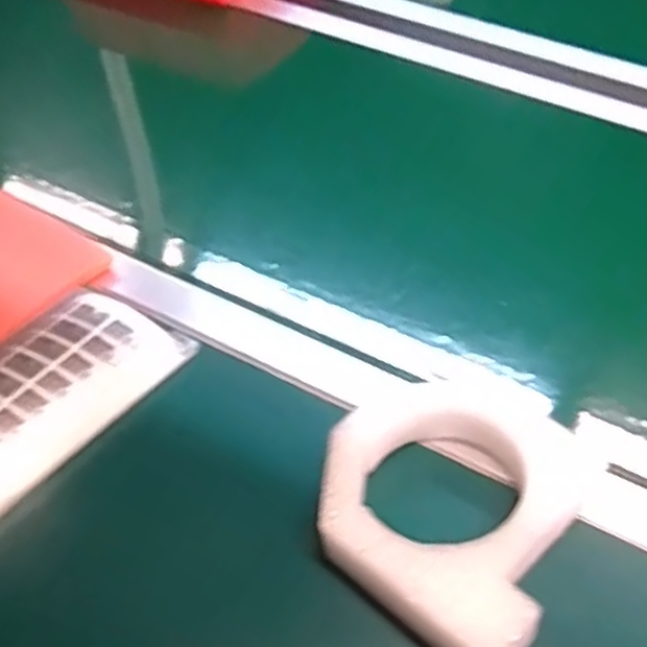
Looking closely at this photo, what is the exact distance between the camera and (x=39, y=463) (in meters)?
0.492

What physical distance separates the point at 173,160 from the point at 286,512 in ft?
3.605

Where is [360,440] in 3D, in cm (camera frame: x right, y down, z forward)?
(2.5, 7.5, 45.4)

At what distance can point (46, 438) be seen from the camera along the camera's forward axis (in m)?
0.499

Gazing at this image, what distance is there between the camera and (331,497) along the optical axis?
416mm

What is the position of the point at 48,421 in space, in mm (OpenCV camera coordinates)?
(-173, 69, 505)

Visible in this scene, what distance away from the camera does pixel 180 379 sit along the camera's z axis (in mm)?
535

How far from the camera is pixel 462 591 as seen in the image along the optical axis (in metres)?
0.367

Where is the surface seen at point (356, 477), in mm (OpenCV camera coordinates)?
(22, 97, 447)

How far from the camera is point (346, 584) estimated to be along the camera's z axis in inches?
16.63

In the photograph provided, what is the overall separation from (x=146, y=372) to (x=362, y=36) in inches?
22.67

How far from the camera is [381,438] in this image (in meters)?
0.465

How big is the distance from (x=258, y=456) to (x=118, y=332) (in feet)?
0.454

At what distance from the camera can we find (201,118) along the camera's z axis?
137.5 cm

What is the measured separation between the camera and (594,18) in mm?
1259
